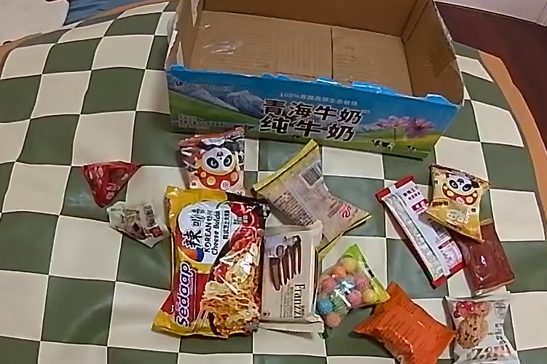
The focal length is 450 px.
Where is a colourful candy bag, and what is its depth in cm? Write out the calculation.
Pixel: (342, 290)
Opposite edges: (316, 303), (370, 270)
Size in pixels = √((370 - 316)² + (303 - 270)²) = 63 px
Physical size ≈ 6.7 cm
Distance = focal length × physical size / size in pixels = 450 × 6.7 / 63 = 47.9 cm
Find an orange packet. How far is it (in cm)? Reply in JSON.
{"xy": [405, 330], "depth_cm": 43.5}
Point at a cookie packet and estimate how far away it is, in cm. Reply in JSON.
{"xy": [478, 330], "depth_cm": 44.0}
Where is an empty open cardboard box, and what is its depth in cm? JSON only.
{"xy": [435, 41], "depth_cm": 50.0}
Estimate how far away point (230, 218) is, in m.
0.46
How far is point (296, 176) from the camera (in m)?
0.47
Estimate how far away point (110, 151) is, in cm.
46.7
